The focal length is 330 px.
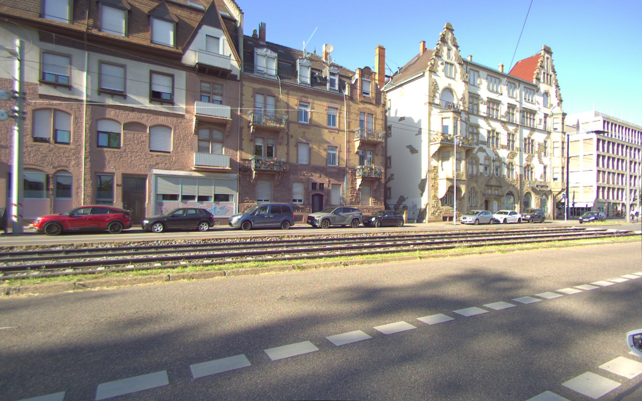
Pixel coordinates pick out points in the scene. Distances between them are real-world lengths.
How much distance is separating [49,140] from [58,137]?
5.71 metres

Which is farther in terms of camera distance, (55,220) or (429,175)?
(429,175)

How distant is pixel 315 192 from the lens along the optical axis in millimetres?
29679

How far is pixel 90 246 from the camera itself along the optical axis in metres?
11.0

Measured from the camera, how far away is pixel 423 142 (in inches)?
1426

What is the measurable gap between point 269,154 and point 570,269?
26031 millimetres

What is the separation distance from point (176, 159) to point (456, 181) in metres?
28.7

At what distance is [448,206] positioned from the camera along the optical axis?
3769 centimetres

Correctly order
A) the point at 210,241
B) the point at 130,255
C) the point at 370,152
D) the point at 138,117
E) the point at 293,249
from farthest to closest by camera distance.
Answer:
the point at 370,152
the point at 138,117
the point at 210,241
the point at 293,249
the point at 130,255

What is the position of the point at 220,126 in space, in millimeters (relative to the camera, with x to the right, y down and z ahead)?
(-7910, -5693, 25369)

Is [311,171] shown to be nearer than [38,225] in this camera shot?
No

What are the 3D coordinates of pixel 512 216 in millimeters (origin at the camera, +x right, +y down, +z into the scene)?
(21348, 1476, 37177)

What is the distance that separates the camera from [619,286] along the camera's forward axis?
20.7ft

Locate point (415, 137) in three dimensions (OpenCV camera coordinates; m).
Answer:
(10.38, -7.11, 37.29)

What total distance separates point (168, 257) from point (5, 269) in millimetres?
3408

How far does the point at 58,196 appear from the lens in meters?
20.6

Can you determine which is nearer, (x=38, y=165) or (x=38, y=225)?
(x=38, y=225)

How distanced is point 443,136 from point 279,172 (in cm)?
1924

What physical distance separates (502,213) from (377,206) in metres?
14.7

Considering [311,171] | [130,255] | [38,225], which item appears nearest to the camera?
[130,255]

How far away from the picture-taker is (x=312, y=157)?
29.3 m

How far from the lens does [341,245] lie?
1226 centimetres

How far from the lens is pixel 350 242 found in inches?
563
